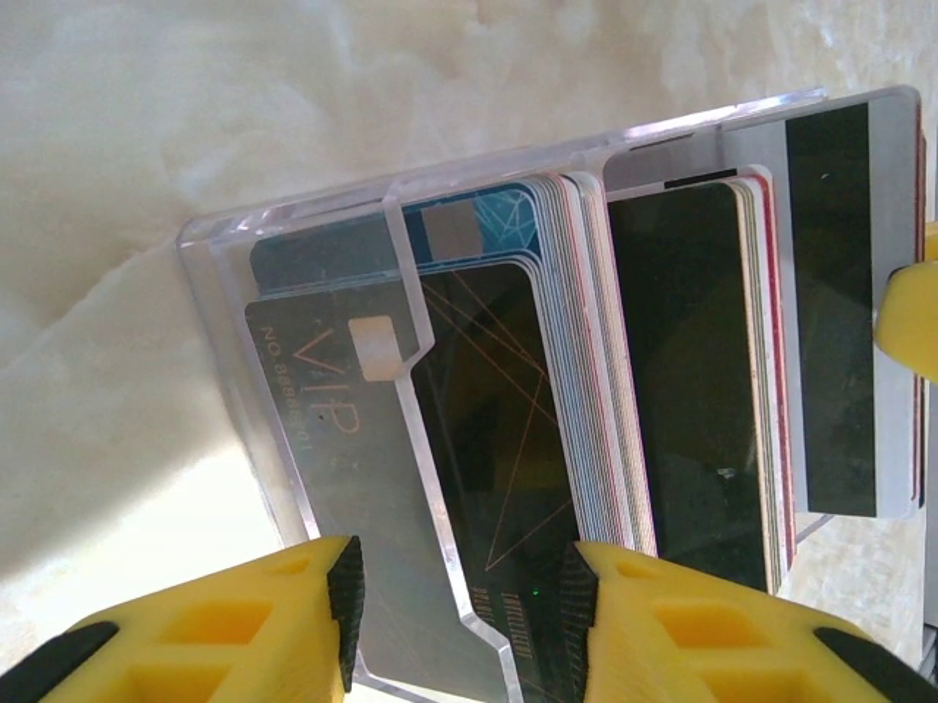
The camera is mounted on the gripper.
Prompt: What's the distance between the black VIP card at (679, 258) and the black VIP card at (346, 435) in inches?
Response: Approximately 2.5 in.

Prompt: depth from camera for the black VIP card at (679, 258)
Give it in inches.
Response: Approximately 3.7 in.

